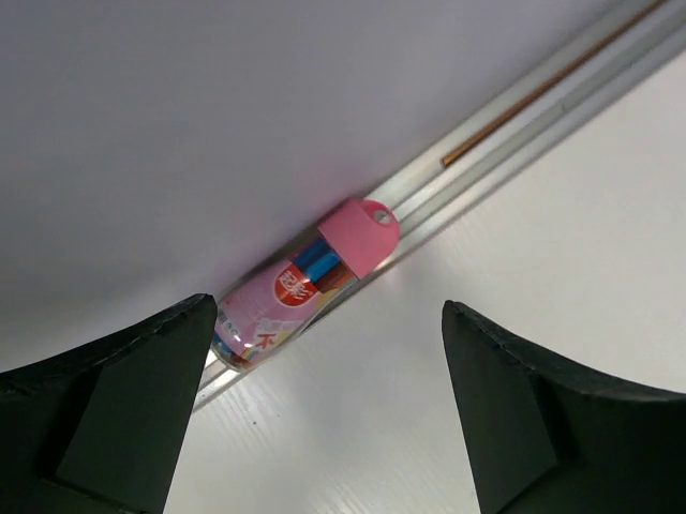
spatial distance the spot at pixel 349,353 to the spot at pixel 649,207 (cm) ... 20.7
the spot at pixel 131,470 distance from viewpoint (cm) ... 9.5
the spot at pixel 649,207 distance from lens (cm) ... 25.8
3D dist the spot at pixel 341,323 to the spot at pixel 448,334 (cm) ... 13.4
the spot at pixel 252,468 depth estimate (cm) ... 27.5
